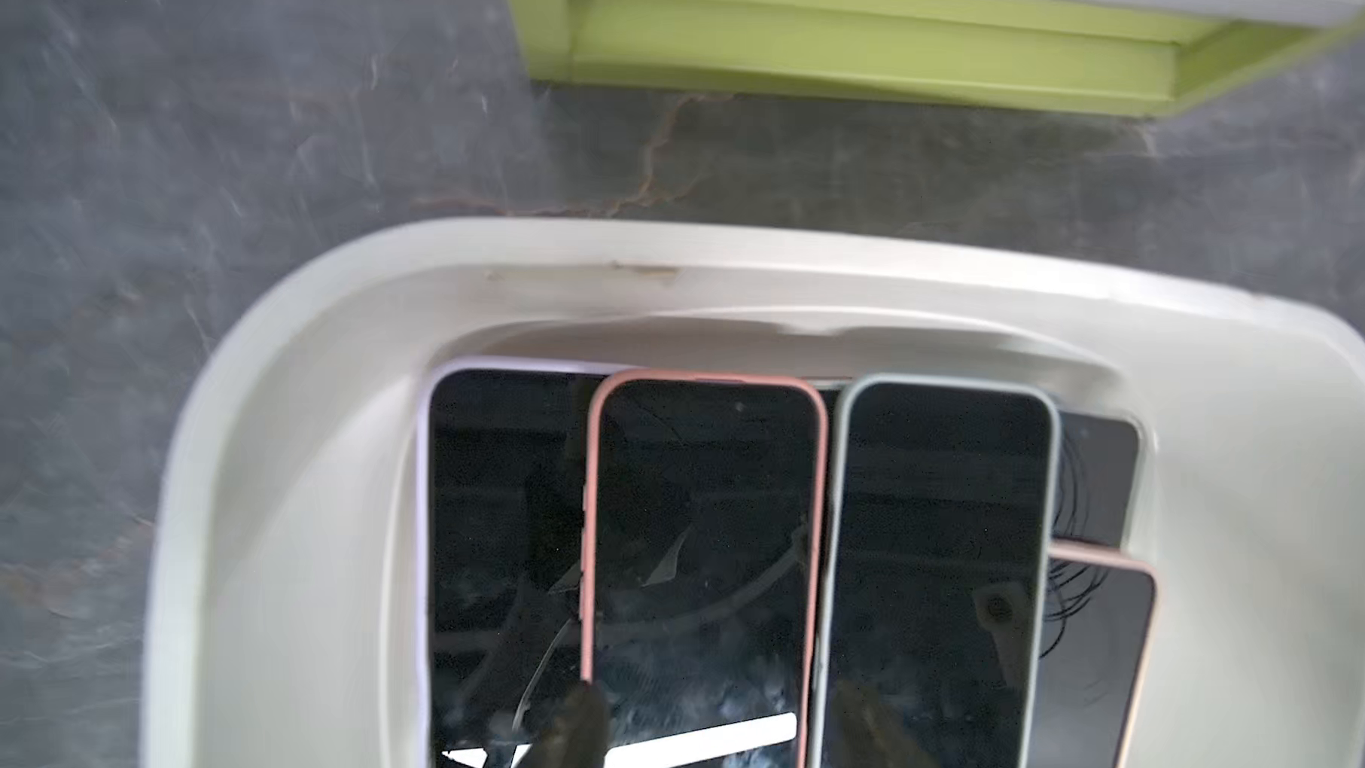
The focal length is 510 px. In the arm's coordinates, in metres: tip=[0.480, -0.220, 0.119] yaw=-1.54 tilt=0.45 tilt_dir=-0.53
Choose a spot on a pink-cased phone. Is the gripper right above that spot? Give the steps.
Pink-cased phone: pixel (620, 379)
Going straight down, the gripper lands at: (664, 562)
Offset right in the image ≈ -0.013 m
Offset up in the image ≈ 0.054 m
Image right, in the arm's axes = (cos(yaw), sin(yaw)) = (cos(-1.54), sin(-1.54)) = (0.031, -1.000)
Image up, in the arm's axes = (-sin(yaw), cos(yaw)) = (1.000, 0.031)
Move = offset right × image right + offset up × image up = -0.013 × (0.031, -1.000) + 0.054 × (1.000, 0.031) = (0.054, 0.015) m
Target = tip + move = (0.480, -0.220) + (0.054, 0.015) = (0.534, -0.205) m
Length of the move = √(0.054² + 0.015²) = 0.056 m
Lined up (within 0.02 m)? 0.056 ≥ 0.02, so no
